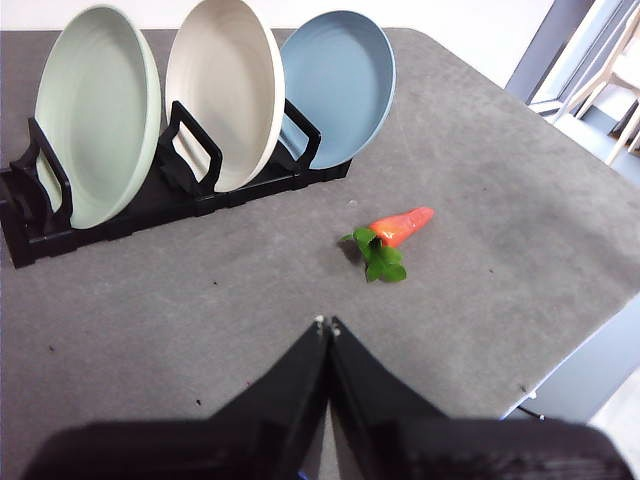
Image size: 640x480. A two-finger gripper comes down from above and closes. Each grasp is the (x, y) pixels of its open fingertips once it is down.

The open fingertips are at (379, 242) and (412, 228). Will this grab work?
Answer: No

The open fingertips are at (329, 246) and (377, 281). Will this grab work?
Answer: No

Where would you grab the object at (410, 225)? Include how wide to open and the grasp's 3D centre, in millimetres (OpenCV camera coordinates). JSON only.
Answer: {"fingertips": [[366, 220], [408, 263]], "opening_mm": 79, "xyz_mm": [73, 1, 561]}

